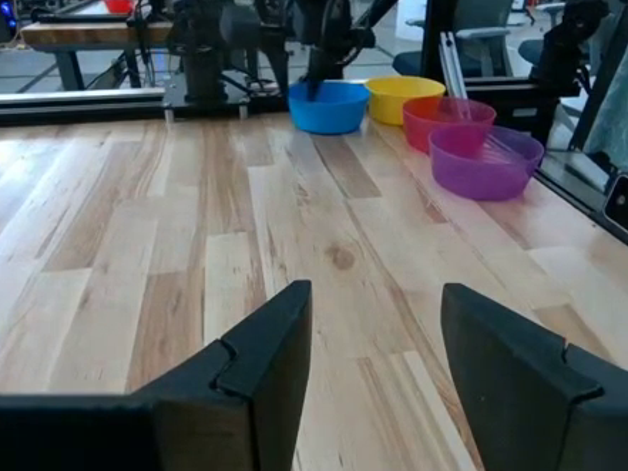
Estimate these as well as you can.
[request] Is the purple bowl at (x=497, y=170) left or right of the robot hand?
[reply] right
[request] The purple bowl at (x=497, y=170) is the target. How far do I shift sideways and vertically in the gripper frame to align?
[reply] right 144 mm; down 41 mm
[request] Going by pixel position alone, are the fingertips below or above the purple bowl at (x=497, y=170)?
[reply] below
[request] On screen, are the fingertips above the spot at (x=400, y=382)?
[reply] yes
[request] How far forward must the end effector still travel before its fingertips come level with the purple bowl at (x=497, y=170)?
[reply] 347 mm
